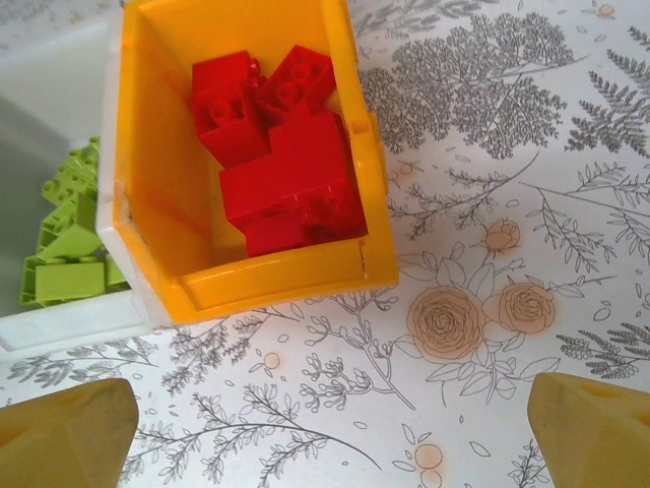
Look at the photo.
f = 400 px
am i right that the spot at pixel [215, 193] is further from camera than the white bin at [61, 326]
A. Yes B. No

A

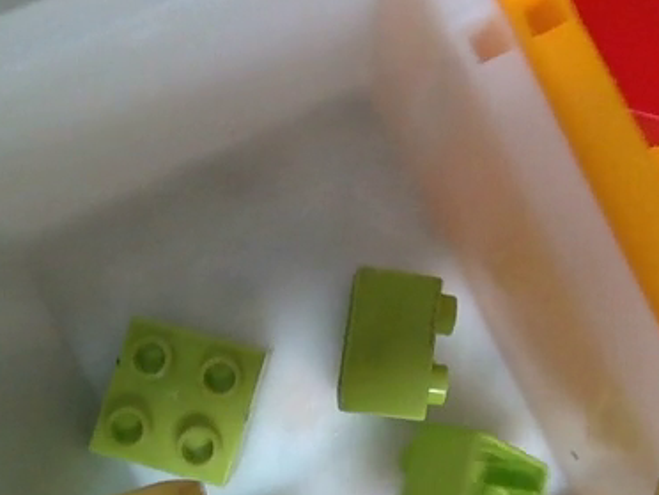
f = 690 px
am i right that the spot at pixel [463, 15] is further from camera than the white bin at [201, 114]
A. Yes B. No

B

